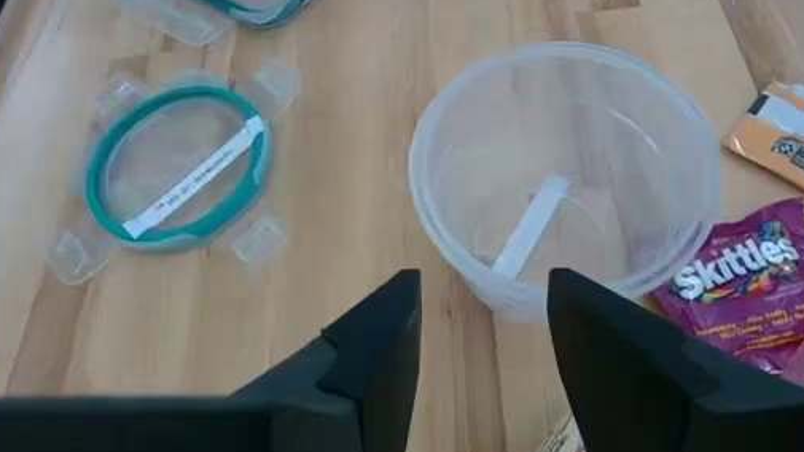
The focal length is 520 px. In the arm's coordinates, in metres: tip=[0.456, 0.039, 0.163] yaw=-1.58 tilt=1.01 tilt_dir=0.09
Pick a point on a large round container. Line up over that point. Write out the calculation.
Large round container: at (532, 187)
Where the gripper would land: (518, 449)
Error right in the picture ≈ 0.019 m
Error up in the picture ≈ 0.119 m
Picture right, in the arm's axes = (cos(yaw), sin(yaw)) = (cos(-1.58), sin(-1.58)) = (-0.009, -1.000)
Picture up, in the arm's axes = (-sin(yaw), cos(yaw)) = (1.000, -0.009)
Move = error right × picture right + error up × picture up = 0.019 × (-0.009, -1.000) + 0.119 × (1.000, -0.009) = (0.119, -0.020) m
Goal = tip + move = (0.456, 0.039) + (0.119, -0.020) = (0.575, 0.019) m
Distance to move = √(0.119² + (-0.020)²) = 0.121 m
Lined up already (within 0.02 m)? 0.121 ≥ 0.02, so no
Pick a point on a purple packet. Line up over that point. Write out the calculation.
Purple packet: at (745, 298)
Where the gripper would land: (518, 449)
Error right in the picture ≈ 0.109 m
Error up in the picture ≈ 0.057 m
Picture right, in the arm's axes = (cos(yaw), sin(yaw)) = (cos(-1.58), sin(-1.58)) = (-0.009, -1.000)
Picture up, in the arm's axes = (-sin(yaw), cos(yaw)) = (1.000, -0.009)
Move = error right × picture right + error up × picture up = 0.109 × (-0.009, -1.000) + 0.057 × (1.000, -0.009) = (0.056, -0.110) m
Goal = tip + move = (0.456, 0.039) + (0.056, -0.110) = (0.512, -0.071) m
Distance to move = √(0.056² + (-0.110)²) = 0.123 m
Lined up already (within 0.02 m)? 0.123 ≥ 0.02, so no
